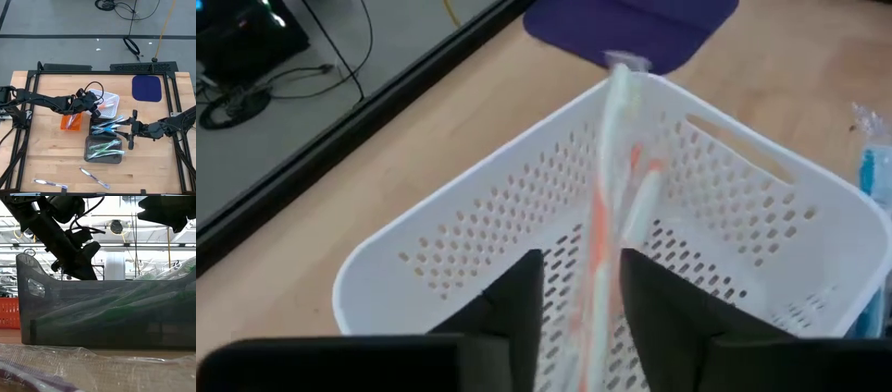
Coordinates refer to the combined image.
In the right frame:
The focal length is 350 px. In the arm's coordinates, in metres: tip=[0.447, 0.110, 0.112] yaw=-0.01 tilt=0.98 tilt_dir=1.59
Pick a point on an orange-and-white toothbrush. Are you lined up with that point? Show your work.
Orange-and-white toothbrush: at (600, 224)
Where the gripper would land if it went straight down: (575, 347)
Error right in the picture ≈ 0.015 m
Error up in the picture ≈ 0.050 m
Picture right, in the arm's axes = (cos(yaw), sin(yaw)) = (cos(-0.01), sin(-0.01)) = (1.000, -0.010)
Picture up, in the arm's axes = (-sin(yaw), cos(yaw)) = (0.010, 1.000)
Move = error right × picture right + error up × picture up = 0.015 × (1.000, -0.010) + 0.050 × (0.010, 1.000) = (0.015, 0.050) m
Target = tip + move = (0.447, 0.110) + (0.015, 0.050) = (0.462, 0.160) m
Length of the move = √(0.015² + 0.050²) = 0.052 m
Lined up (within 0.02 m)? 0.052 ≥ 0.02, so no
